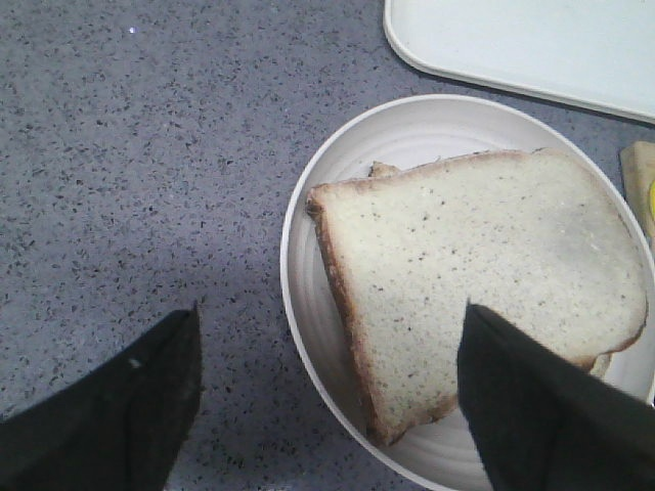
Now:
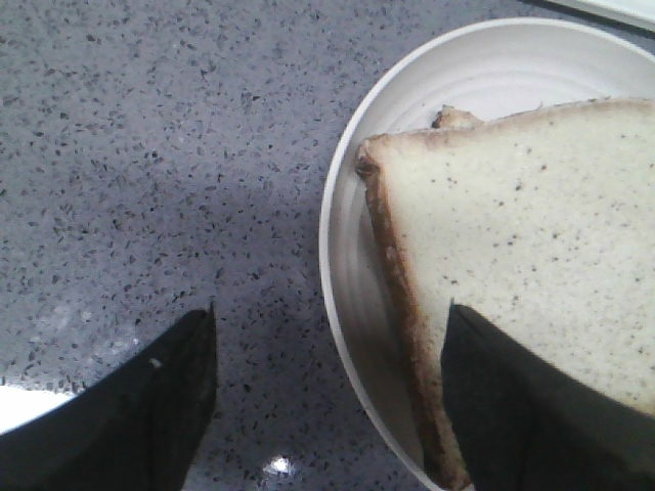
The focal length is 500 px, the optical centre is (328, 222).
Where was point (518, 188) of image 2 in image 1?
[425, 218]
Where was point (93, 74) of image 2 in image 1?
[102, 149]
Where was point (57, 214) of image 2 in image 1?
[75, 257]
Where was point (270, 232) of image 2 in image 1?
[244, 265]
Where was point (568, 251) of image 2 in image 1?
[464, 262]
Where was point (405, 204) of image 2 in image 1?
[342, 233]
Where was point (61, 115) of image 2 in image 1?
[77, 181]
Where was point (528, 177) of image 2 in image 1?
[432, 210]
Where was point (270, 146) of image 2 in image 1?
[242, 198]
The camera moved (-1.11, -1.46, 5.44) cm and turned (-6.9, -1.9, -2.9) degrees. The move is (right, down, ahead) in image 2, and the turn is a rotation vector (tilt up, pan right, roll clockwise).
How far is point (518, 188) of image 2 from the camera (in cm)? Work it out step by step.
Same point in image 1: (425, 218)
Lens distortion: small
Corrected for the turn = (425, 218) rotated by (6.9, 1.9, 2.9) degrees = (445, 163)
Shift in x = 445 - 518 = -73 px
Pixels from centre = 445 - 328 = 117 px
Depth = (focal length * move right - pixels from centre * move ahead) / shift = (500 * (-1.11) - 117 * 5.44) / (-73) = (-555 - 636.48) / (-73) = -1191.48 / (-73) = 16.3 cm
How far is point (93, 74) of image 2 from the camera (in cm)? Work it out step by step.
Same point in image 1: (102, 149)
Lens distortion: small
Corrected for the turn = (102, 149) rotated by (6.9, 1.9, 2.9) degrees = (122, 76)
Shift in x = 122 - 93 = 29 px
Pixels from centre = 122 - 328 = -206 px
Depth = (focal length * move right - pixels from centre * move ahead) / shift = (500 * (-1.11) - (-206) * 5.44) / 29 = (-555 - (-1120.64)) / 29 = 565.64 / 29 = 19.5 cm
